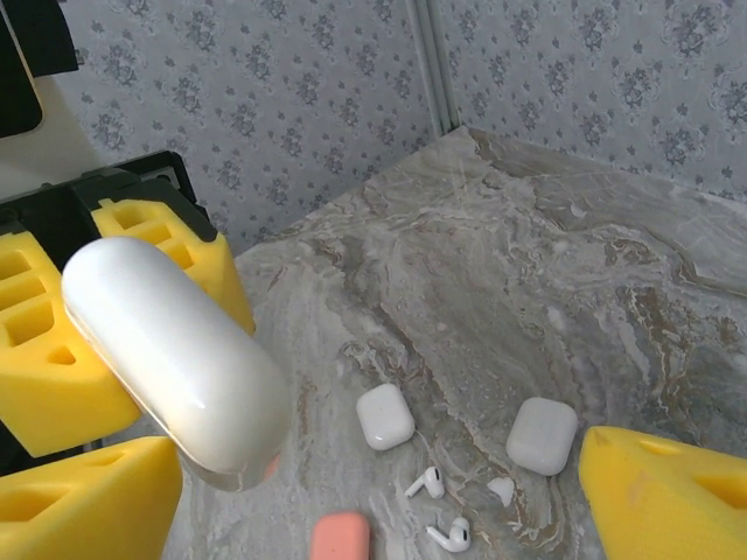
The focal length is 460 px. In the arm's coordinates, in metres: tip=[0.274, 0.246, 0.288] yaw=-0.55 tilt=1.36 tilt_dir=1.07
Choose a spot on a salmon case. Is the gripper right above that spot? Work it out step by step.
Salmon case: pixel (341, 537)
Going straight down, the gripper lands: below the image
Error right in the image: about -0.095 m
Error up in the image: about 0.095 m
Image right, in the arm's axes = (cos(yaw), sin(yaw)) = (cos(-0.55), sin(-0.55)) = (0.853, -0.523)
Image up, in the arm's axes = (-sin(yaw), cos(yaw)) = (0.523, 0.853)
Move = error right * image right + error up * image up = -0.095 * (0.853, -0.523) + 0.095 * (0.523, 0.853) = (-0.031, 0.131) m
New position = tip + move = (0.274, 0.246) + (-0.031, 0.131) = (0.243, 0.377) m
Length of the move = sqrt((-0.031)^2 + 0.131^2) = 0.135 m
Lined up (within 0.02 m)? 0.135 >= 0.02, so no
